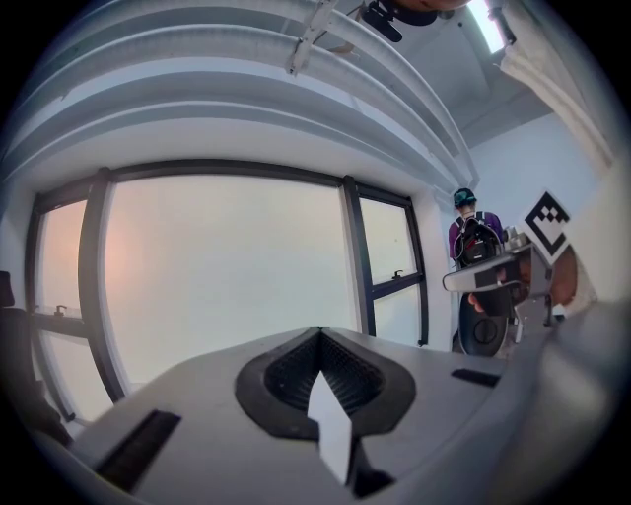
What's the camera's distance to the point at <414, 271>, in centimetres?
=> 150.4 centimetres
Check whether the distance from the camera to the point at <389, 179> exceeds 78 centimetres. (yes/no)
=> Yes
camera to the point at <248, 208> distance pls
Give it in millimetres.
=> 847 millimetres
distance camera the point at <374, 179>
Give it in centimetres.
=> 121.7 centimetres
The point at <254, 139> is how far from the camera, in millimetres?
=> 691 millimetres
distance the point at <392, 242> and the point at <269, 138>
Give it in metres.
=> 1.335 metres
